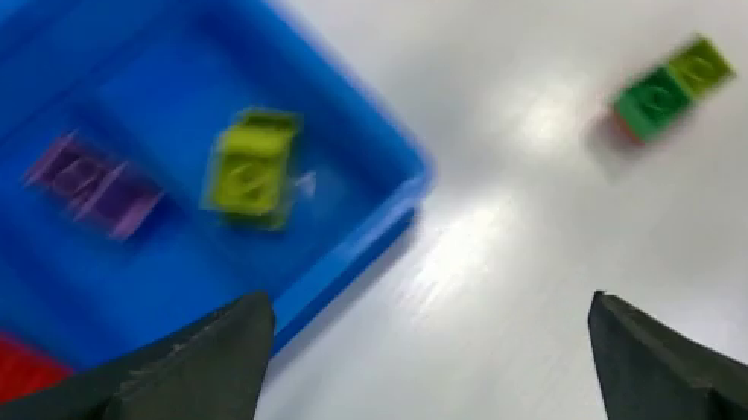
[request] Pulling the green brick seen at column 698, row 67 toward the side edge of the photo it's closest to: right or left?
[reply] Right
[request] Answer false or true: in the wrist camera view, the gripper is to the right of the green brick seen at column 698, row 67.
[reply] False
